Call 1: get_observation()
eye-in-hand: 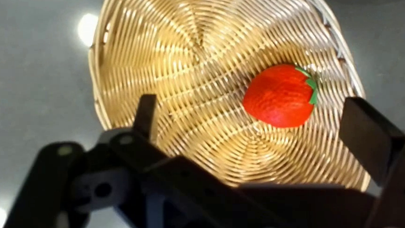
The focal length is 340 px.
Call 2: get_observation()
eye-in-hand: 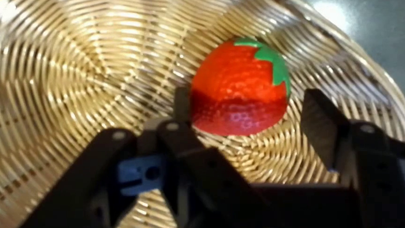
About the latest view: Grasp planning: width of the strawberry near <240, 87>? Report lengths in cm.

4.6

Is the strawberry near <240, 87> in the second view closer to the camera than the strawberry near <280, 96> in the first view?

Yep

